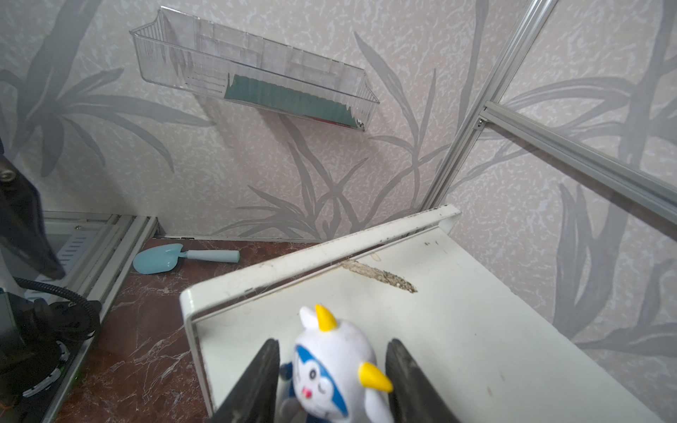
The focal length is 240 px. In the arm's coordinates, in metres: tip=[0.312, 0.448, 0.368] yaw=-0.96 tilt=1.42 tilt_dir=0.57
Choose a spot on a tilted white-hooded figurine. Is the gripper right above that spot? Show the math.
Tilted white-hooded figurine: pixel (337, 365)
Spot straight below the gripper: (327, 348)
Offset right in the image: about -0.002 m
Offset up in the image: about -0.015 m
Image right, in the arm's axes = (cos(yaw), sin(yaw)) = (cos(-0.96), sin(-0.96)) = (0.574, -0.819)
Image up, in the arm's axes = (-sin(yaw), cos(yaw)) = (0.819, 0.574)
Move = offset right * image right + offset up * image up = -0.002 * (0.574, -0.819) + (-0.015) * (0.819, 0.574) = (-0.013, -0.007) m
New position = tip + move = (0.312, 0.448) + (-0.013, -0.007) = (0.299, 0.441) m
Length of the move = sqrt((-0.013)^2 + (-0.007)^2) = 0.015 m
Lined up (within 0.02 m)? 0.015 < 0.02, so yes
